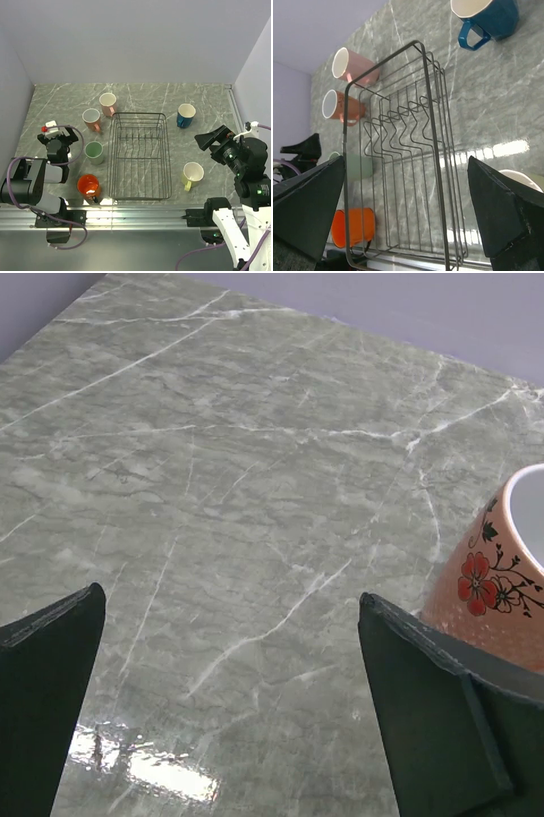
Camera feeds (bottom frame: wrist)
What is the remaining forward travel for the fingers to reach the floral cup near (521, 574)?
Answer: 0.019 m
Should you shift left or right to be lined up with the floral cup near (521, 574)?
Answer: right
